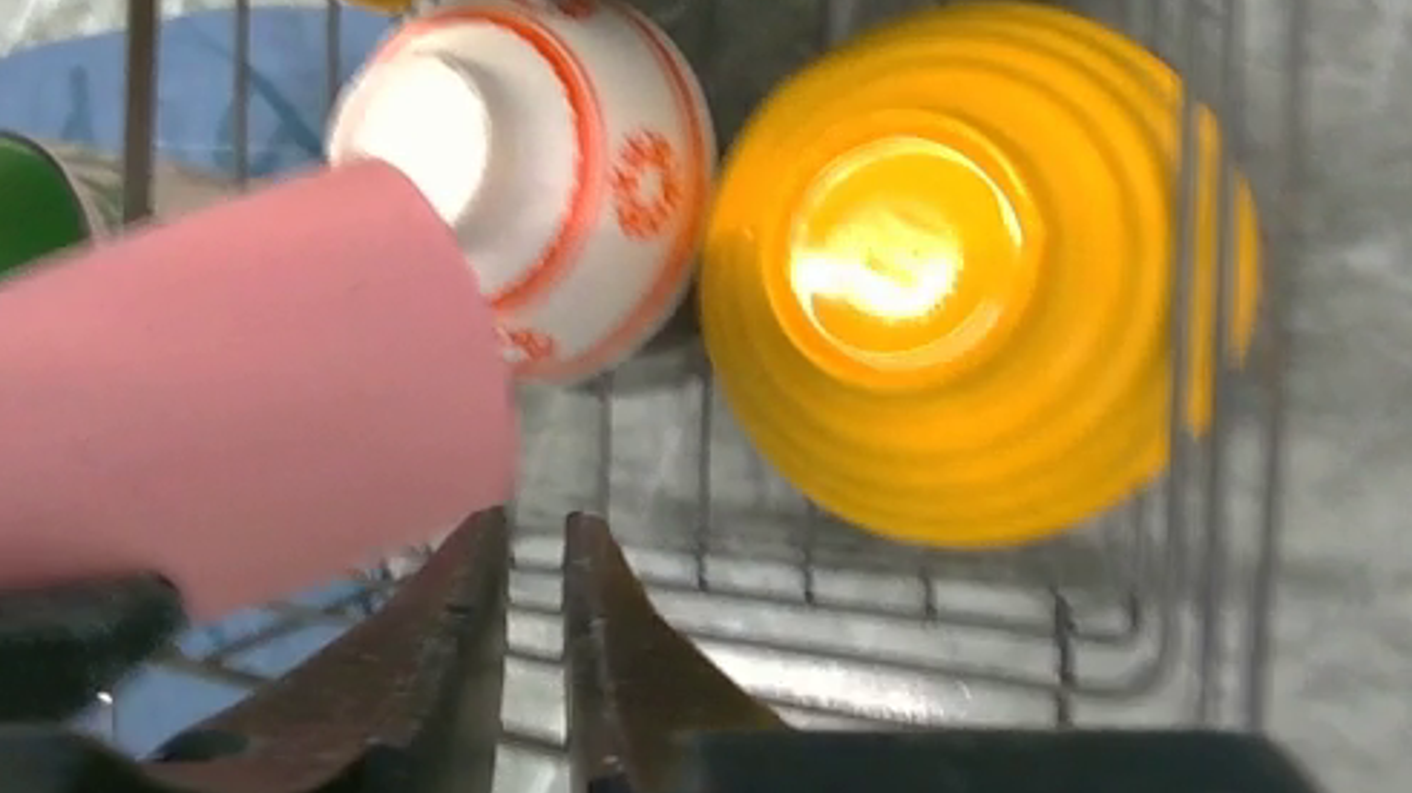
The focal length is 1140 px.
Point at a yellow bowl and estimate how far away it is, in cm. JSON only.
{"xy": [941, 251], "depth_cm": 22.3}
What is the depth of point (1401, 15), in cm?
24.5
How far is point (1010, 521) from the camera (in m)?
0.249
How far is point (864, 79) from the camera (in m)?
0.250
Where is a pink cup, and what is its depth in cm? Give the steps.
Pixel: (245, 395)
Edge pixels: (96, 249), (219, 614)
Span in the image = sqrt((219 - 96)^2 + (614 - 249)^2) = 385 px
Physical span: about 6.3 cm
Distance from the camera = focal length * physical span / span in the image = 1140 * 6.3 / 385 = 18.7 cm
